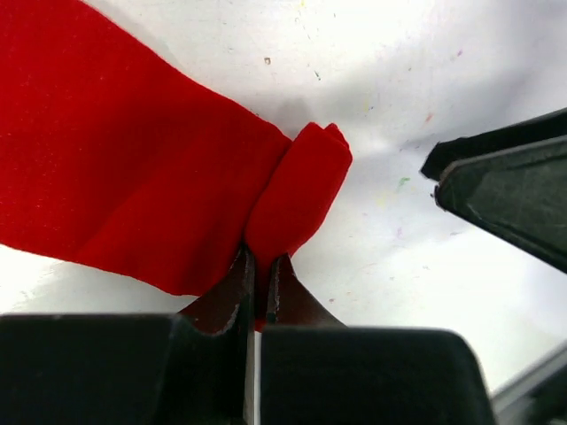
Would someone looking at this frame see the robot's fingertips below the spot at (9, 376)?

No.

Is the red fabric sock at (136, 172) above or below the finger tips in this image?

The red fabric sock at (136, 172) appears above the finger tips in the image.

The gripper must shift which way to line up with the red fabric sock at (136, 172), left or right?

From what I can see, left.

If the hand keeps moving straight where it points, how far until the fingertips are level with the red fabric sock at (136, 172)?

Around 0.4 in to go.

